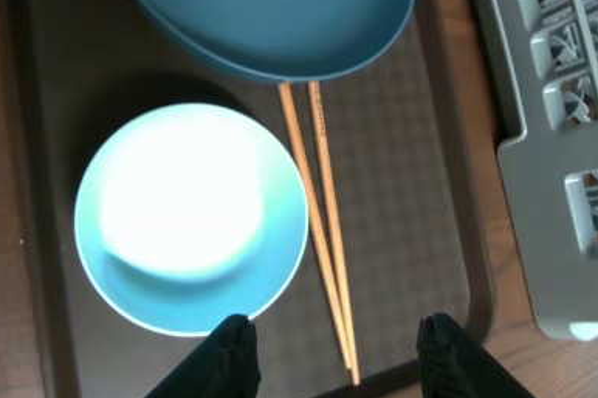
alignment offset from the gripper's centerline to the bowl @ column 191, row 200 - left 3.3 in / down 3.2 in
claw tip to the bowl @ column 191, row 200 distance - 8.8 in
